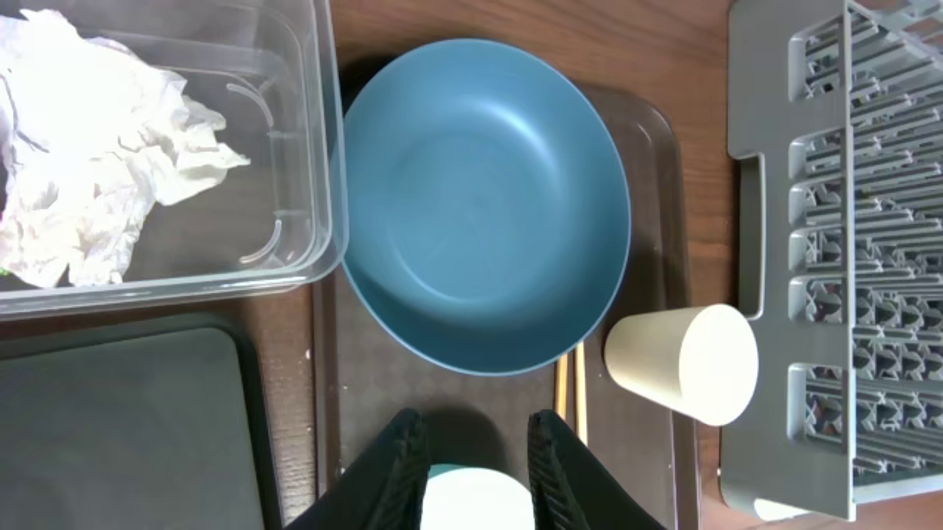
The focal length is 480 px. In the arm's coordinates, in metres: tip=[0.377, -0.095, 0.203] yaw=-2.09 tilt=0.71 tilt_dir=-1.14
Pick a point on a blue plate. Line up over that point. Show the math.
Blue plate: at (486, 258)
Spot straight below the gripper: (314, 355)
Offset right in the image ~ 0.112 m
Offset up in the image ~ 0.064 m
Image right, in the arm's axes = (cos(yaw), sin(yaw)) = (cos(-2.09), sin(-2.09)) = (-0.496, -0.868)
Image up, in the arm's axes = (-sin(yaw), cos(yaw)) = (0.868, -0.496)
Move = offset right * image right + offset up * image up = 0.112 * (-0.496, -0.868) + 0.064 * (0.868, -0.496) = (0.000, -0.129) m
Target = tip + move = (0.377, -0.095) + (0.000, -0.129) = (0.377, -0.224) m
Distance to move = sqrt(0.000**2 + (-0.129)**2) = 0.129 m
Lined up already (within 0.02 m)? 0.129 >= 0.02, so no
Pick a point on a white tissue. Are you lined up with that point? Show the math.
White tissue: at (109, 146)
Spot straight below the gripper: (314, 355)
Offset right in the image ~ -0.102 m
Offset up in the image ~ 0.103 m
Image right, in the arm's axes = (cos(yaw), sin(yaw)) = (cos(-2.09), sin(-2.09)) = (-0.496, -0.868)
Image up, in the arm's axes = (-sin(yaw), cos(yaw)) = (0.868, -0.496)
Move = offset right * image right + offset up * image up = -0.102 * (-0.496, -0.868) + 0.103 * (0.868, -0.496) = (0.140, 0.037) m
Target = tip + move = (0.377, -0.095) + (0.140, 0.037) = (0.517, -0.058) m
Distance to move = sqrt(0.140**2 + 0.037**2) = 0.145 m
Lined up (within 0.02 m)? 0.145 >= 0.02, so no
